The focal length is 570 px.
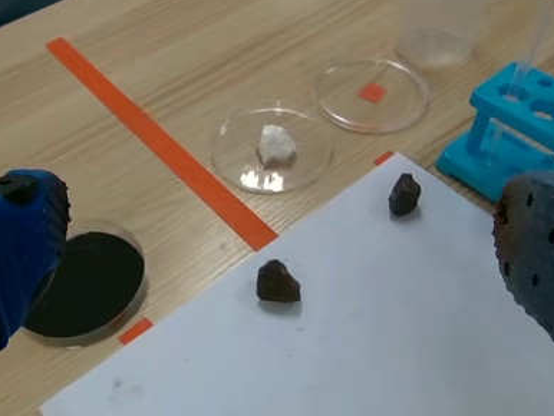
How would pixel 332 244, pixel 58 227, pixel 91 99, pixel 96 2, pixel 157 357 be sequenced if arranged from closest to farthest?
pixel 58 227 → pixel 157 357 → pixel 332 244 → pixel 91 99 → pixel 96 2

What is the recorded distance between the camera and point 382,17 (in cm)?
54.7

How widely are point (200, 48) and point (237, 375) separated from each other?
32.1cm

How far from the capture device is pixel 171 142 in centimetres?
43.9

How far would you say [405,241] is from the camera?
377 millimetres

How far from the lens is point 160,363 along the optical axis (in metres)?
0.321

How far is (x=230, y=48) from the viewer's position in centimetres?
51.8

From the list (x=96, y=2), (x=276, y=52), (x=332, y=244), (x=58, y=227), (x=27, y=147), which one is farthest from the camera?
(x=96, y=2)

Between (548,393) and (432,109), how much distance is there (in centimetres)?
23.3

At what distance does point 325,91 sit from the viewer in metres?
0.476

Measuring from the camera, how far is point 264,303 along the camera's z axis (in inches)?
13.66

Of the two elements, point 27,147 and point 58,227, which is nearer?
point 58,227

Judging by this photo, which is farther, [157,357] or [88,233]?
[88,233]

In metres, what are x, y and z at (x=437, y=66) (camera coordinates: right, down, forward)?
(0.137, -0.122, 0.495)

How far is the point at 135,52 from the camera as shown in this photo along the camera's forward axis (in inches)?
20.38

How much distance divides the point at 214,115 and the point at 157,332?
0.196 meters

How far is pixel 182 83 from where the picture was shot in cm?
48.6

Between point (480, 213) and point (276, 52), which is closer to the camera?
point (480, 213)

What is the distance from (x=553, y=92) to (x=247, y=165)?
8.10 inches

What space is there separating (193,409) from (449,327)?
15.4 cm

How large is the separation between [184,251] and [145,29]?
27.4 centimetres

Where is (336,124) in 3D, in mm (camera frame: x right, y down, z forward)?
(46, -67, 450)

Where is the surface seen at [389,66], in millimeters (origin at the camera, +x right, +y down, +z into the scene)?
(97, -123, 496)
